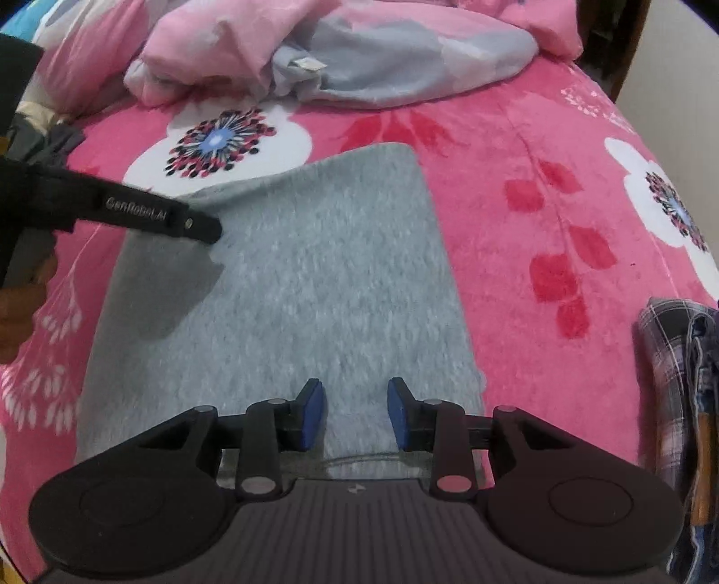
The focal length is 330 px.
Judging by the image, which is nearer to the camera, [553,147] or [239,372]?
[239,372]

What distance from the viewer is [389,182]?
177mm

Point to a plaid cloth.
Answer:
(670,360)

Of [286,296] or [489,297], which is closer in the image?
[286,296]

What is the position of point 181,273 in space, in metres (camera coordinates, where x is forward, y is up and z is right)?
(0.172, 0.023, -0.103)

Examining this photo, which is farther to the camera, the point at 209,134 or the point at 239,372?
the point at 209,134

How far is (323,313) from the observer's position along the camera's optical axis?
15.8 centimetres

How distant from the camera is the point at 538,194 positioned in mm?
267

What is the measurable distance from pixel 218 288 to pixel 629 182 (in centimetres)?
43.3

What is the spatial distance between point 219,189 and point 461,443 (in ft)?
0.65

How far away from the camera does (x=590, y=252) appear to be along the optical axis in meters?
0.24

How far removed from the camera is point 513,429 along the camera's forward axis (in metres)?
0.07

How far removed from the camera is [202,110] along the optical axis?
35.2 centimetres

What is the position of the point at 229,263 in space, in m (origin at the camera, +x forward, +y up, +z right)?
(0.173, 0.028, -0.072)

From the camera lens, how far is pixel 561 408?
0.18 m

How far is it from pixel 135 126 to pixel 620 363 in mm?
642

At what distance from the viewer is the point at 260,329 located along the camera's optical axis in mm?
159

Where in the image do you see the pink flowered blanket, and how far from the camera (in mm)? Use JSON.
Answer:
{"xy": [517, 157], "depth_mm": 290}

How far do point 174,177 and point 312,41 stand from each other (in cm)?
21.8
